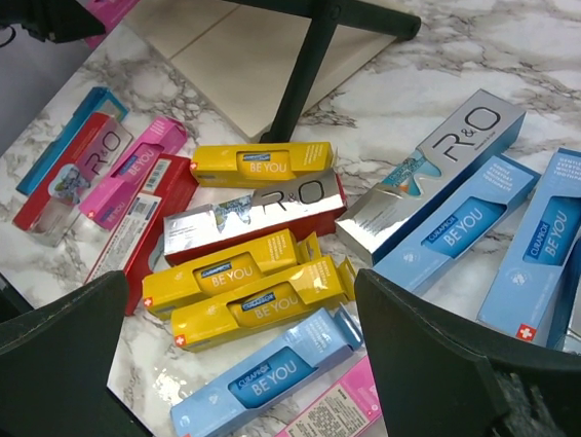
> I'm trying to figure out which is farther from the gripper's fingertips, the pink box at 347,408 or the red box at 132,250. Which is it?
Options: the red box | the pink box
the red box
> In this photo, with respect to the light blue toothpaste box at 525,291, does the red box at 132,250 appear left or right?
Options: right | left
left
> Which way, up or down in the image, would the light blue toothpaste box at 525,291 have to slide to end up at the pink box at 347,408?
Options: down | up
down
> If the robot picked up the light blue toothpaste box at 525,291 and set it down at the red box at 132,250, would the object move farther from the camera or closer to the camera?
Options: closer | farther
farther
